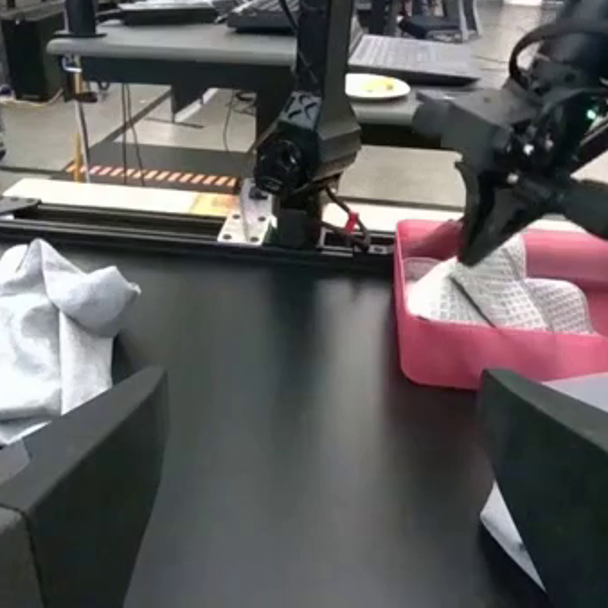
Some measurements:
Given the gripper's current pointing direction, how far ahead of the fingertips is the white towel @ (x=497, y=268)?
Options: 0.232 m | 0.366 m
0.366 m
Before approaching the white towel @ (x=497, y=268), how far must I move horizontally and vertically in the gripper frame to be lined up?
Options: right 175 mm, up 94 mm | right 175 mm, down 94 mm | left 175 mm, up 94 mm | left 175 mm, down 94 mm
right 175 mm, down 94 mm
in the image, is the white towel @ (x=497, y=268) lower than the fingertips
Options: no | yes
no
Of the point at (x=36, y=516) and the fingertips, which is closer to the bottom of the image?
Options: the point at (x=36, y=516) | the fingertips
the point at (x=36, y=516)
